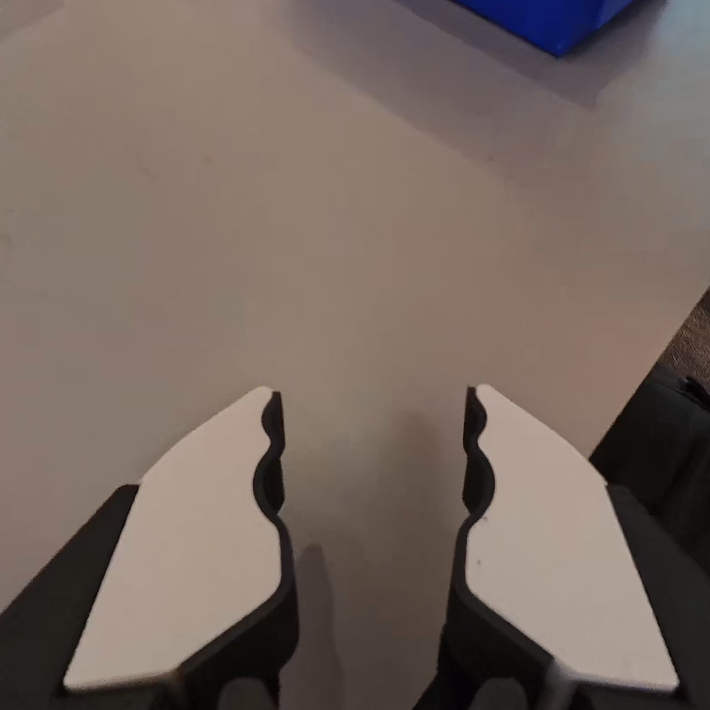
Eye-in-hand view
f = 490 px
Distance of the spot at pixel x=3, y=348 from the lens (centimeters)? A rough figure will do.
~23 centimeters.
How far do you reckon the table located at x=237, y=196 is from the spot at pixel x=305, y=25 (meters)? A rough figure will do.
~0.16 meters.
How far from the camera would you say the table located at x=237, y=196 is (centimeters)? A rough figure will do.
~28 centimeters.
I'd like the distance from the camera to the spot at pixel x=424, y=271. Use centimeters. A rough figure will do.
~25 centimeters.
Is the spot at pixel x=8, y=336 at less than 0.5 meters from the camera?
Yes.
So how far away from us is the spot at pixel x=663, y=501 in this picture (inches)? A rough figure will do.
~13 inches.
